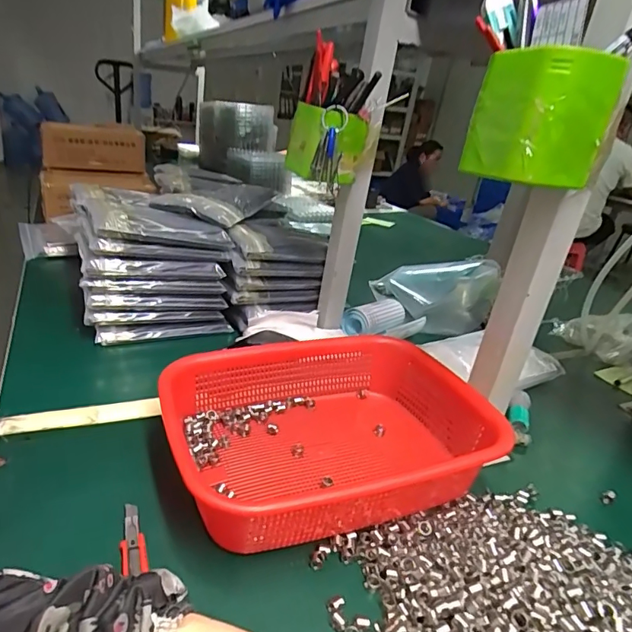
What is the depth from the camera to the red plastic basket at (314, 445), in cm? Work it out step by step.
Opposite edges: (175, 465), (501, 412)
Physical size parallel to the image plane ≈ 30.5 cm
Size in the image = sqrt((501 - 175)^2 + (465 - 412)^2) = 330 px
Focal length ≈ 470 px
Distance from the camera = focal length * physical size / size in the image = 470 * 30.5 / 330 = 43.4 cm
